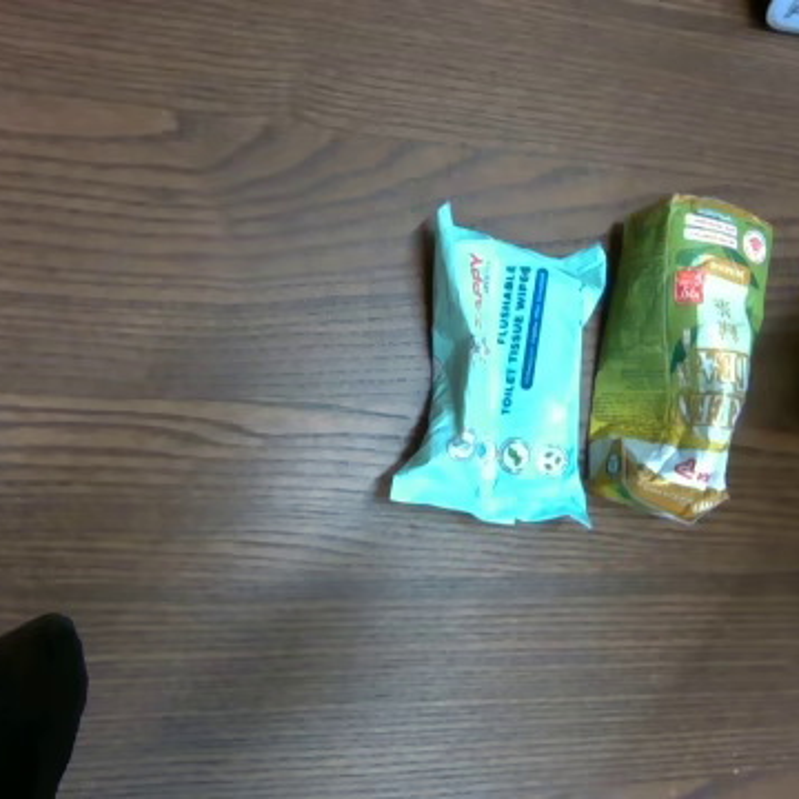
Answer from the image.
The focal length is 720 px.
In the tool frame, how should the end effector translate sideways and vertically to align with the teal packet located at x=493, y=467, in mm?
The gripper should go 18 millimeters right and 75 millimeters down.
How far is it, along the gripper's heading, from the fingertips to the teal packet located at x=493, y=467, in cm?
It's 17.3 centimeters.
